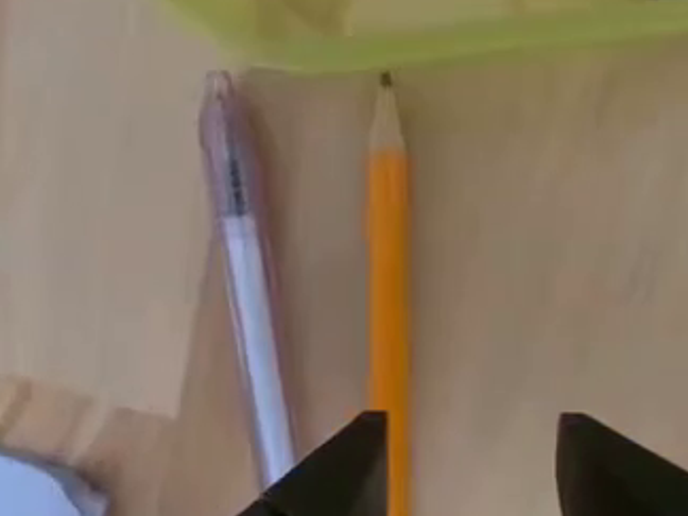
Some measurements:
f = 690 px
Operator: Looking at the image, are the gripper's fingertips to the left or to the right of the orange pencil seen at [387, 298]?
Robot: Right
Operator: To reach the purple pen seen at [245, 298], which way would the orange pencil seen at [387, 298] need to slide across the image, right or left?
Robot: Left
